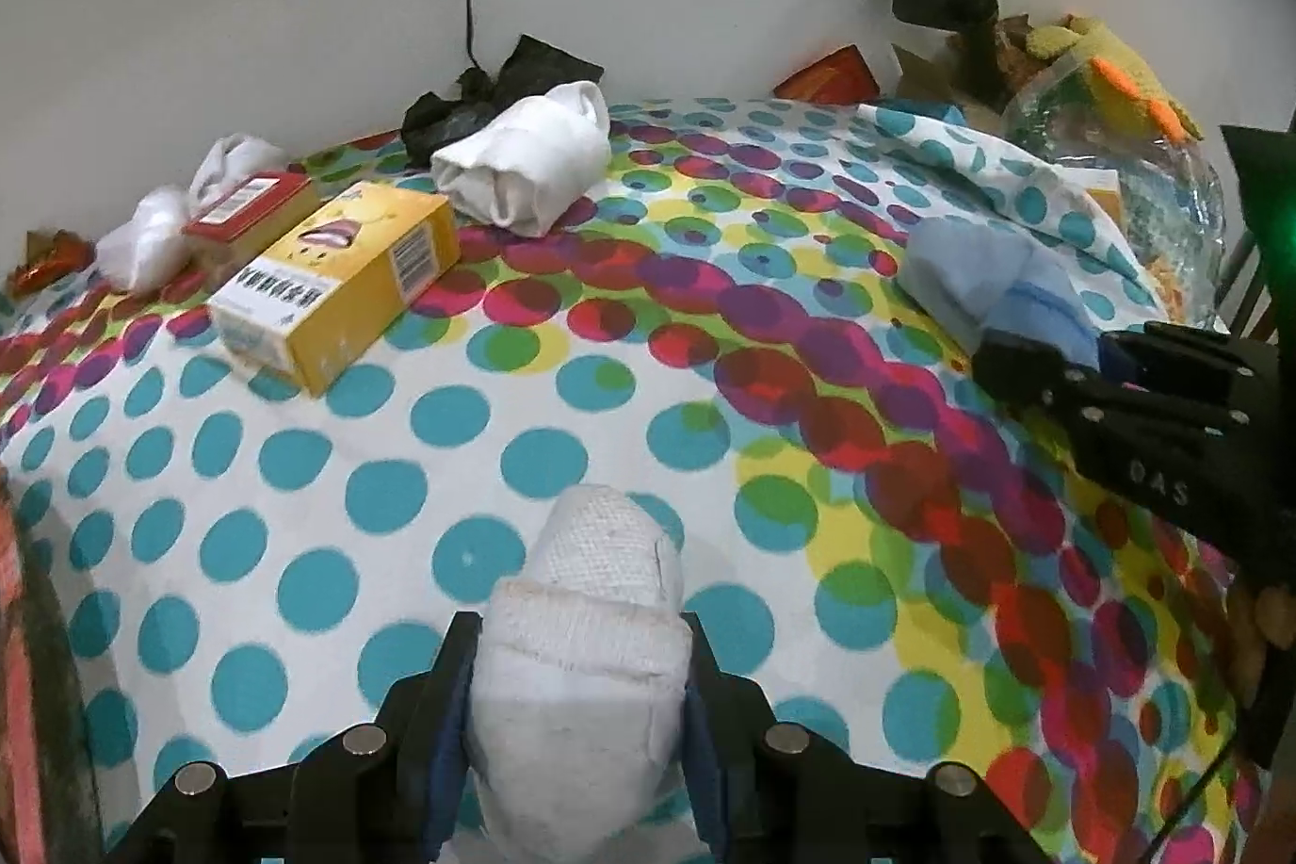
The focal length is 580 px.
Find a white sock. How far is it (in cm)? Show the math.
Pixel: (581, 664)
Edge pixels: (475, 664), (683, 693)
Size in the image = √((683 - 475)² + (693 - 664)²) = 210 px
True size ≈ 3.5 cm
Depth = focal length × true size / size in the image = 580 × 3.5 / 210 = 9.7 cm
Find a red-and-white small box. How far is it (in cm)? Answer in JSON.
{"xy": [251, 218], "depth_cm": 17.5}
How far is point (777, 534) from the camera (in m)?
0.150
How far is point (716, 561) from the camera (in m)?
0.147
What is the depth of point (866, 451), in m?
0.165
